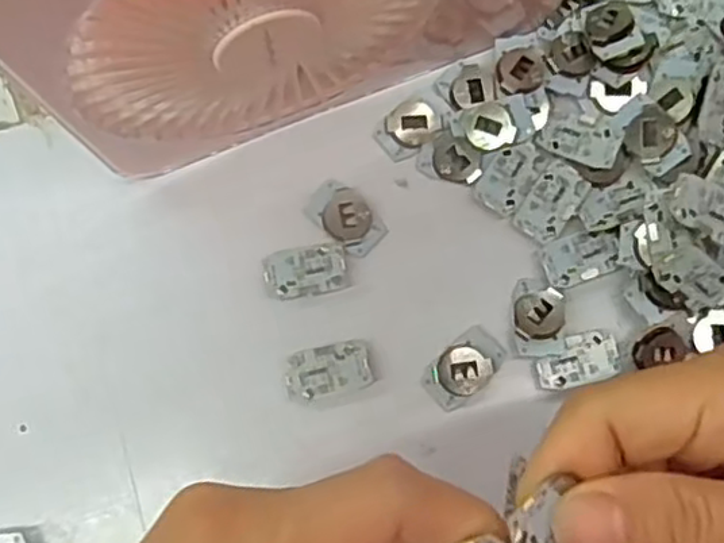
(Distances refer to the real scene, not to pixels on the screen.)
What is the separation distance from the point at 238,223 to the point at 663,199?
0.507 feet

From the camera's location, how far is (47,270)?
304mm

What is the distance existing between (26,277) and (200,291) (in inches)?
2.56

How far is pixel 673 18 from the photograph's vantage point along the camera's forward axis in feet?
1.001

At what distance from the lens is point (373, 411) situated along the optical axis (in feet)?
0.959

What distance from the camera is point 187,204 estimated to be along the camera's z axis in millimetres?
309

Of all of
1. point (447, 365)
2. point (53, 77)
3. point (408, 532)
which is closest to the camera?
point (408, 532)

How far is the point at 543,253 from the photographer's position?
0.298m

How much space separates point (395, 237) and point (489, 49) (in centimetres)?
8.3

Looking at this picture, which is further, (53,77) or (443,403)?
(443,403)

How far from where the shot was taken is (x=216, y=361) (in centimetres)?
29.8

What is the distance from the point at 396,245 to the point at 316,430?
0.074m

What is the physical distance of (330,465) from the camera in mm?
289

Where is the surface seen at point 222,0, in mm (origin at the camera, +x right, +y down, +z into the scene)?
(-41, -79, 238)

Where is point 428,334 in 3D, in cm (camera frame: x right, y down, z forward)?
(2.5, 2.3, 29.8)

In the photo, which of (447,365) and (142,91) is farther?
(447,365)

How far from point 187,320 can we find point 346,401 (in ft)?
0.217

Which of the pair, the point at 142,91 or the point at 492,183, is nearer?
the point at 142,91

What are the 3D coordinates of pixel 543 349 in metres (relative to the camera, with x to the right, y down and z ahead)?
(0.065, 0.028, 0.289)

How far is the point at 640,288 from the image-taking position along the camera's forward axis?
289mm

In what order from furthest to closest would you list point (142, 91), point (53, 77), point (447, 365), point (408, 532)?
point (447, 365) → point (142, 91) → point (53, 77) → point (408, 532)

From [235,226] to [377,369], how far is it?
0.076 metres

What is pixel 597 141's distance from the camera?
302 mm
